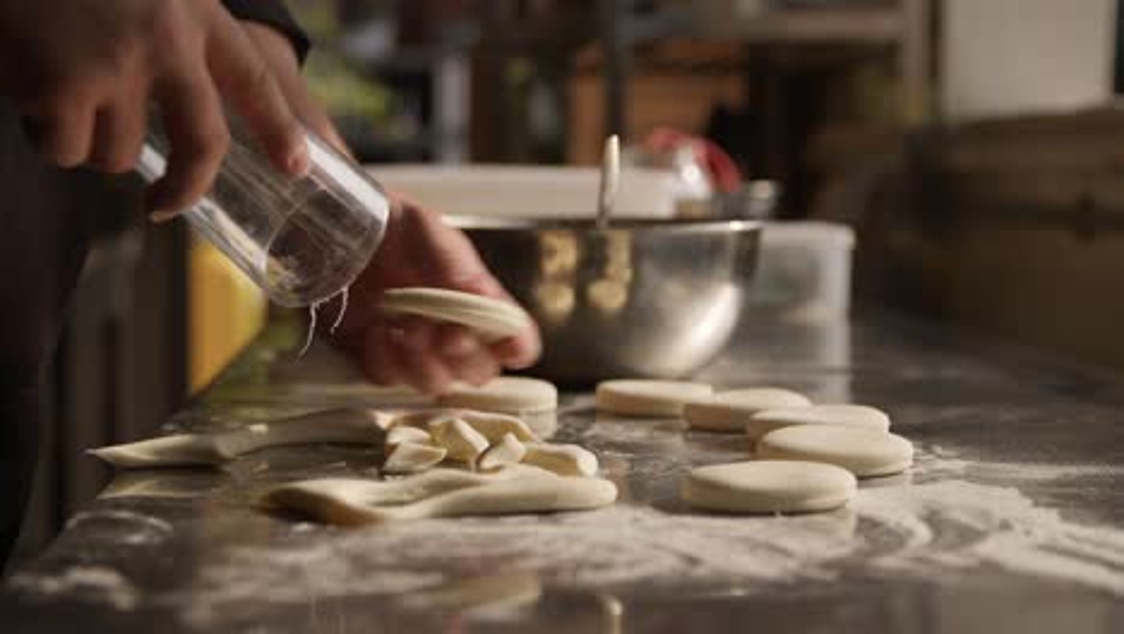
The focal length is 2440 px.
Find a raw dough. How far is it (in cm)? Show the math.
Pixel: (443, 498)
Opposite edges: (265, 503), (616, 491)
Apparent size = sqrt((616 - 265)^2 + (503 - 491)^2) = 351 px
True size: about 16.6 cm
Distance = focal length * true size / apparent size = 2440 * 16.6 / 351 = 115.4 cm
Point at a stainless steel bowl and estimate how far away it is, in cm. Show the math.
Pixel: (623, 291)
Opposite edges: (500, 279), (743, 303)
Apparent size = sqrt((743 - 500)^2 + (303 - 279)^2) = 244 px
True size: about 15.4 cm
Distance = focal length * true size / apparent size = 2440 * 15.4 / 244 = 154.0 cm
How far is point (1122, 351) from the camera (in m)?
2.097
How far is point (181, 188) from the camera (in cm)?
114.9
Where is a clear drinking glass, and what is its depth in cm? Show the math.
Pixel: (287, 219)
Opposite edges: (138, 166), (375, 248)
Apparent size = sqrt((375 - 138)^2 + (248 - 166)^2) = 251 px
True size: about 13.2 cm
Distance = focal length * true size / apparent size = 2440 * 13.2 / 251 = 128.3 cm
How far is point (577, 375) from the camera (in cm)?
154.8
